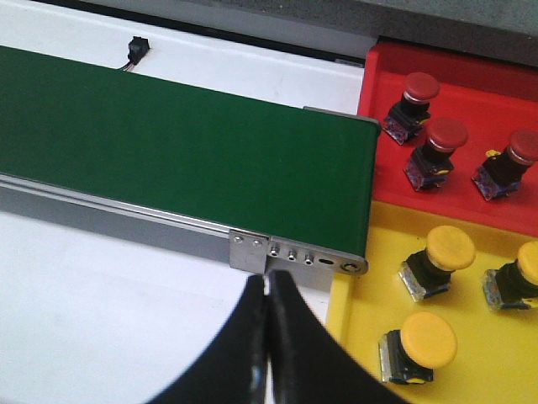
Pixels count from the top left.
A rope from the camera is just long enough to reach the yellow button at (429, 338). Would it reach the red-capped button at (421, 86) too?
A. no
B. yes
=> A
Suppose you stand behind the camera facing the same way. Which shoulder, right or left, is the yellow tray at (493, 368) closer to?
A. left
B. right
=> B
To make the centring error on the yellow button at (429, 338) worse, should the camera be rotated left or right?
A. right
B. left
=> B
